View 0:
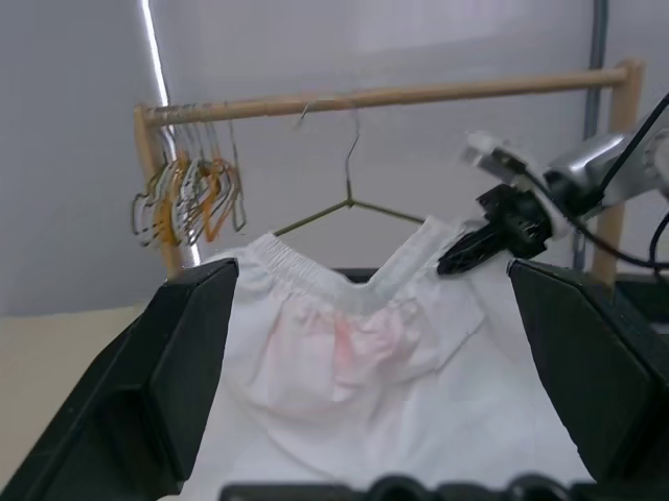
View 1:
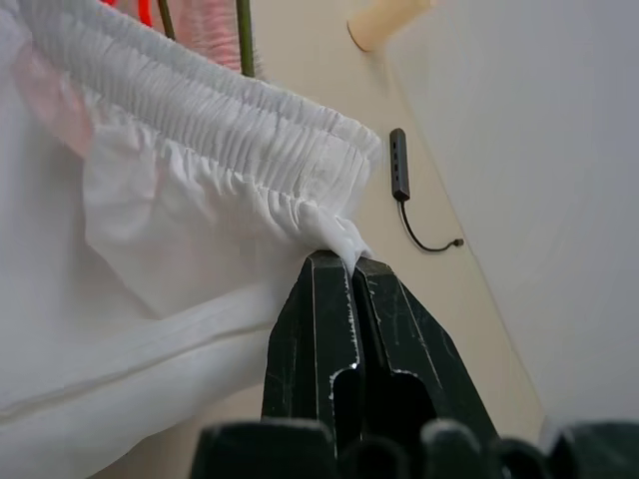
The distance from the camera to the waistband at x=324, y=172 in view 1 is 10.1 centimetres.
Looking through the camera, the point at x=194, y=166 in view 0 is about 70.3 centimetres away.
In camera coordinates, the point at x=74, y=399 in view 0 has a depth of 6.0 centimetres.
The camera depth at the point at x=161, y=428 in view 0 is 6.5 centimetres.
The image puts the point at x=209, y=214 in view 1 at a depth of 11.1 centimetres.
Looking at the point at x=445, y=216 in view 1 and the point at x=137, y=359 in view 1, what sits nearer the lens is the point at x=137, y=359 in view 1.
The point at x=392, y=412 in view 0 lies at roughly 35.9 centimetres from the camera.
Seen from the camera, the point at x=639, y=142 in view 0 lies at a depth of 32.8 centimetres.
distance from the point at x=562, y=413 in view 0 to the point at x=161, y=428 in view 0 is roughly 7.6 centimetres
